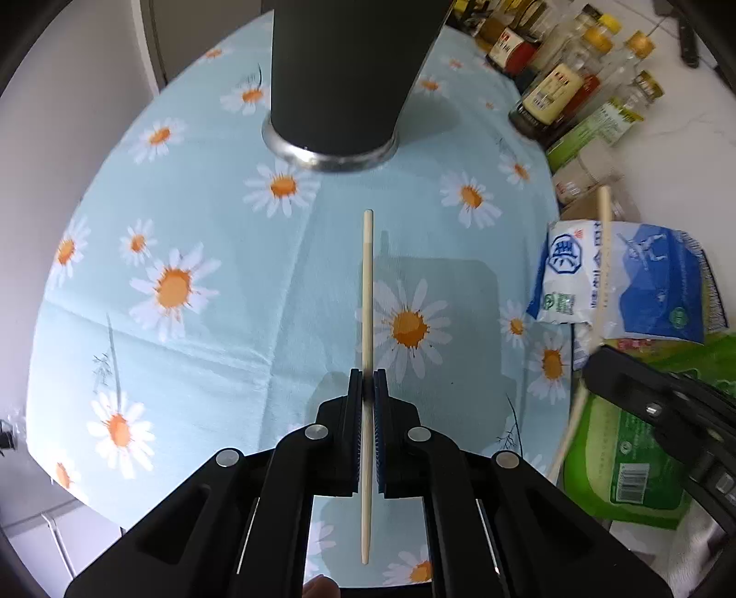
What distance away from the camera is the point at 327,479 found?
0.216 feet

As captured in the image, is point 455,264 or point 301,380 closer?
point 301,380

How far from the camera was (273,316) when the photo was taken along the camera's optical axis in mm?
162

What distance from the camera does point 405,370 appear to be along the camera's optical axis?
0.566ft

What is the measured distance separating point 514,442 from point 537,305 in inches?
4.48

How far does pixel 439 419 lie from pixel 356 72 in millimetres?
217

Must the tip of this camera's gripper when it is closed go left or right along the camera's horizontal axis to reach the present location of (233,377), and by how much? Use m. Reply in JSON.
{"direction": "left", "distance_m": 0.079}

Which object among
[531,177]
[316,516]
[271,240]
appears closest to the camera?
[316,516]

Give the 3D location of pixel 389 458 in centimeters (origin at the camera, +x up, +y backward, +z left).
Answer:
(-4.2, -7.2, -0.6)

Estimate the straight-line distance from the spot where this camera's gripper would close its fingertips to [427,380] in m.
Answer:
0.058

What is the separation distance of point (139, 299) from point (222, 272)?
0.065 m

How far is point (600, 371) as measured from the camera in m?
0.089

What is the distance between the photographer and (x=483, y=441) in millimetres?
172

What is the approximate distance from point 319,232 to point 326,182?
0.142ft

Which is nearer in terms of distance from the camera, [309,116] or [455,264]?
[309,116]

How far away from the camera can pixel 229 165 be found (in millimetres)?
180

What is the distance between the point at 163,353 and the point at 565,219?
0.366m

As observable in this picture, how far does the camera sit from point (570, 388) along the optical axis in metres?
0.201

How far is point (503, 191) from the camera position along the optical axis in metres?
0.237

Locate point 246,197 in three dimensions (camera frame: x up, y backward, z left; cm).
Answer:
(7.8, -17.7, 8.7)

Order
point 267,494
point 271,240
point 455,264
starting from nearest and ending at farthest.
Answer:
point 267,494, point 271,240, point 455,264

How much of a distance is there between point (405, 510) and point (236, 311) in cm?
16.5

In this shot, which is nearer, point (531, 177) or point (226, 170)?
point (226, 170)

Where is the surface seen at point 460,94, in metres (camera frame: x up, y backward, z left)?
(0.275, -0.276, -0.117)

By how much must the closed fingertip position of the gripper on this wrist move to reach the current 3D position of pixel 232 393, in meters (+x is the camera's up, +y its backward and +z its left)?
(-0.015, -0.015, 0.079)

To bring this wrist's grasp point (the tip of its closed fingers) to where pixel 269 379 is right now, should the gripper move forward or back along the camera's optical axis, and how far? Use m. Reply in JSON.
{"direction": "forward", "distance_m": 0.022}

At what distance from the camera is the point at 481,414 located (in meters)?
0.177
